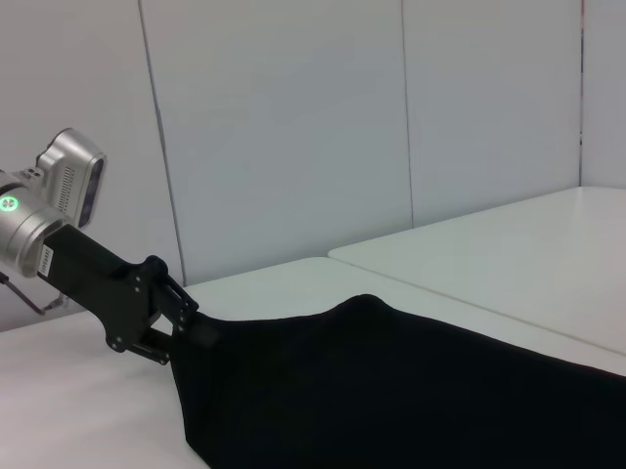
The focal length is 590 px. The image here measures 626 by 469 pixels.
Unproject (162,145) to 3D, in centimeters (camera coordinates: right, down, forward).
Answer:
(-19.4, -11.3, 73.7)

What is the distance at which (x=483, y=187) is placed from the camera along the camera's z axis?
3.320 feet

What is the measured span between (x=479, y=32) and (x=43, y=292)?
0.738 metres

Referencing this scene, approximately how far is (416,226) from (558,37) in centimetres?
41.3

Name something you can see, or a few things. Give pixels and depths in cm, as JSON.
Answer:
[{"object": "shirt", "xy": [411, 390], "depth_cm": 43.9}]

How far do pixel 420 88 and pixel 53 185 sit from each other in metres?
0.575

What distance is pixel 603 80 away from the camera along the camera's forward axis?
103.1 centimetres

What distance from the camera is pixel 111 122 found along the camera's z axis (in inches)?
27.72

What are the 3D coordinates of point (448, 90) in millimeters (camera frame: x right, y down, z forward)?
(204, -231, 940)

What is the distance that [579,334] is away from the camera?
50.7 centimetres

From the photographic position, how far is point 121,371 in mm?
530

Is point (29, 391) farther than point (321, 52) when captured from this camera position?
No

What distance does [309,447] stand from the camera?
1.249ft

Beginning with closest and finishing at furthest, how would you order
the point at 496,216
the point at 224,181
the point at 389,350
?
1. the point at 389,350
2. the point at 224,181
3. the point at 496,216

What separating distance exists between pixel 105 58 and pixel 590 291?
58.8 centimetres

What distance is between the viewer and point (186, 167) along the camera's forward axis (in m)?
0.757

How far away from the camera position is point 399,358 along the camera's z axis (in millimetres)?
492

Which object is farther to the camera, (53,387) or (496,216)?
(496,216)
